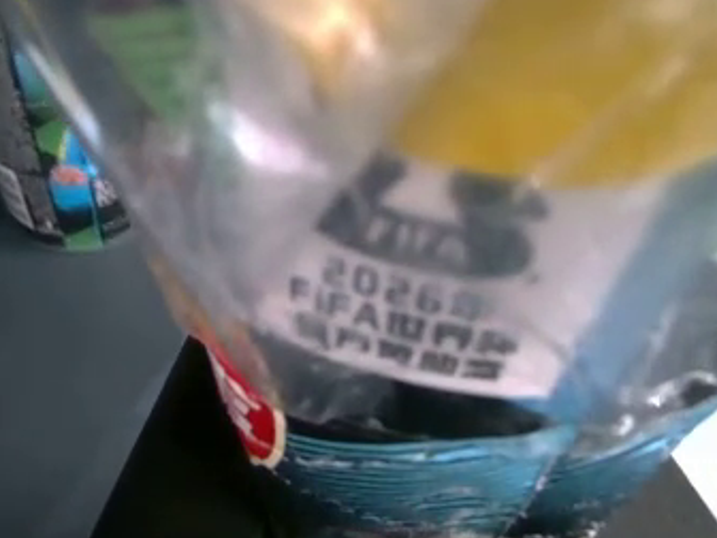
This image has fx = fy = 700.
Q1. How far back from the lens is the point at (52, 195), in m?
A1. 0.273 m

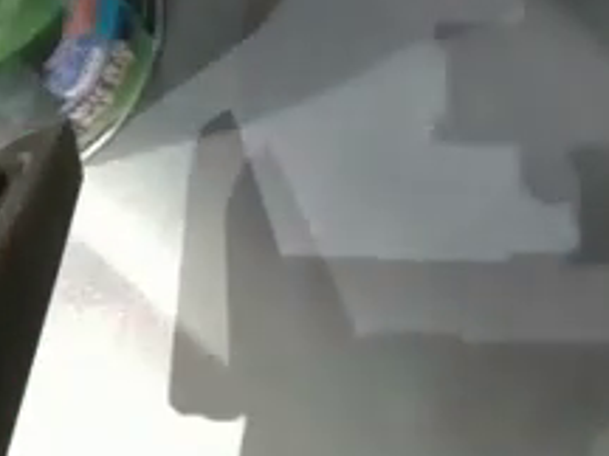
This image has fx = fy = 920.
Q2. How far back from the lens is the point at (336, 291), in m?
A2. 0.194 m

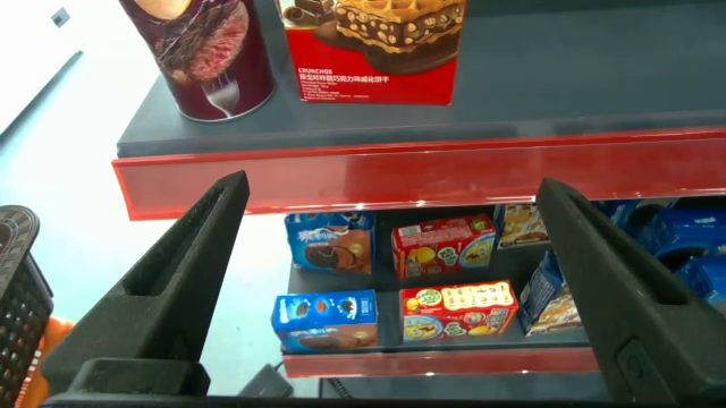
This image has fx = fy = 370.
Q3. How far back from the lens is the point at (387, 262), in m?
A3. 0.625 m

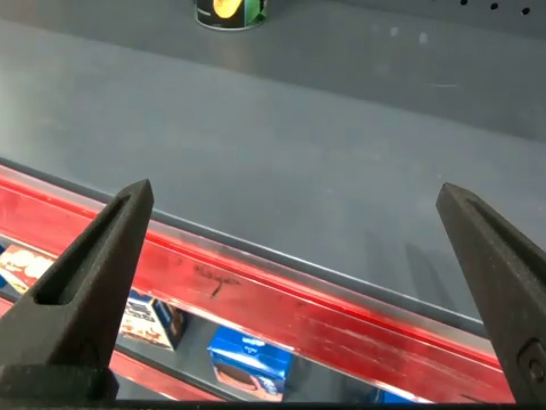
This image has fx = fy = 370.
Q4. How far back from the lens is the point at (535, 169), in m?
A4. 0.223 m

